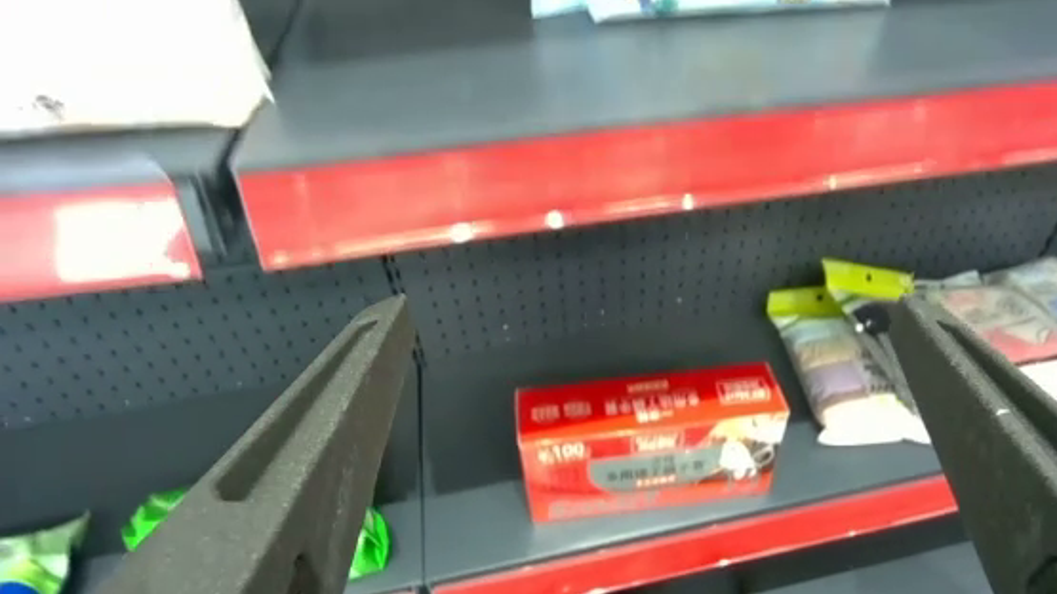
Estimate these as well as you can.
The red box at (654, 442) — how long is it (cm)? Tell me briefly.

23.5cm or so.

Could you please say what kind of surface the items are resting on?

The items are resting on dark grey shelves with a perforated back panel.

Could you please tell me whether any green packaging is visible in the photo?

Yes, there is.

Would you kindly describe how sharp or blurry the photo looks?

The photo is somewhat soft and blurry, with bright glare in places.

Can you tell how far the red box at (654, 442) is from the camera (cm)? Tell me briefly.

Roughly 55.0cm from the viewpoint.

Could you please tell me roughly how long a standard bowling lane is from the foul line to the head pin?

About 60 feet (18.3 metres)

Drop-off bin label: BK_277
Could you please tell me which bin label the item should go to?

BK_277

